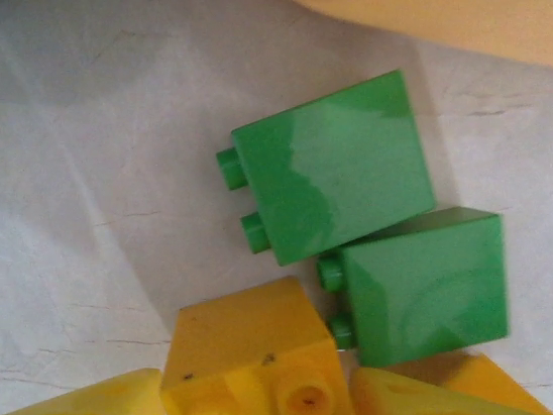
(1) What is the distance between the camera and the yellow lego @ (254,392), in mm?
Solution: Roughly 71 millimetres from the viewpoint.
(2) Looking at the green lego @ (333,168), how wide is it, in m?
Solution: Close to 0.037 metres.
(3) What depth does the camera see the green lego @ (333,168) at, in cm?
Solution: It's 8.5 centimetres away.
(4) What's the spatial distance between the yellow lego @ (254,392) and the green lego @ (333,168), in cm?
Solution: 4.8 centimetres or so.
